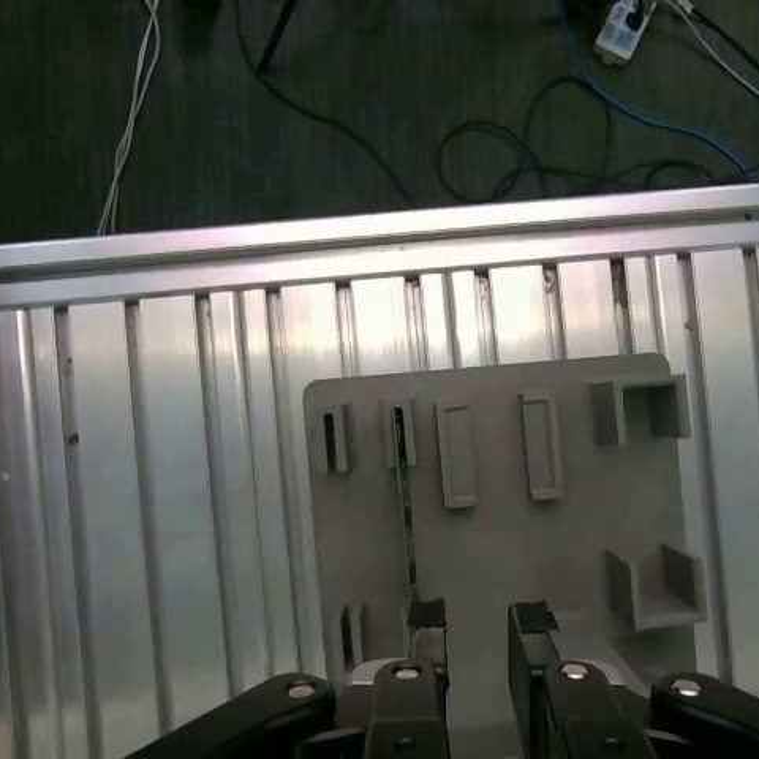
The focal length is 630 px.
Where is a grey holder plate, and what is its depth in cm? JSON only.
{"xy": [544, 470], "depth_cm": 34.3}
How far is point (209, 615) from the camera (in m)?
0.348
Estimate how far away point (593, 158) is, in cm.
122.6
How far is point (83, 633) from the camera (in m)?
0.346
